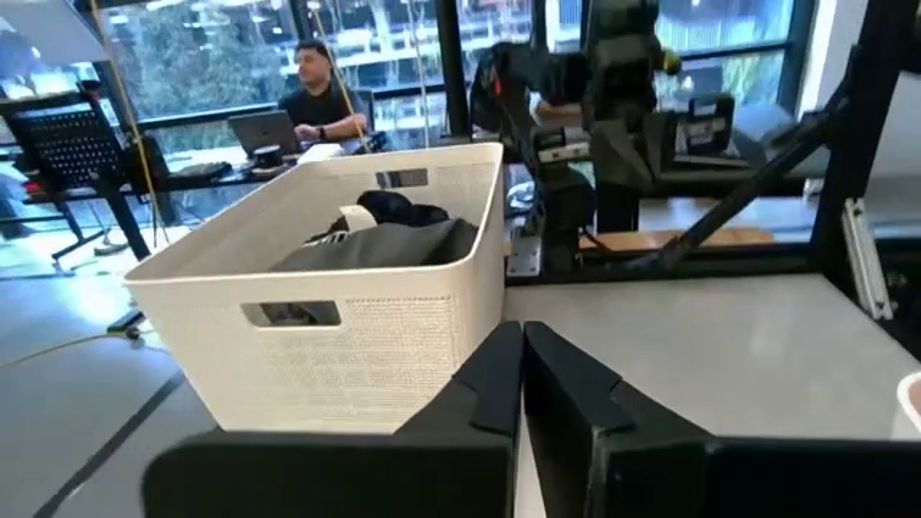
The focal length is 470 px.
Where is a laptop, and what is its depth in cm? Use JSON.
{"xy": [264, 128], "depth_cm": 217.2}
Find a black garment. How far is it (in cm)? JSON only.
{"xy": [318, 110], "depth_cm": 237.2}
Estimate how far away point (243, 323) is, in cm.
37.7
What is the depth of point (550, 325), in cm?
63.0
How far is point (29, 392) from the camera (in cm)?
214.9
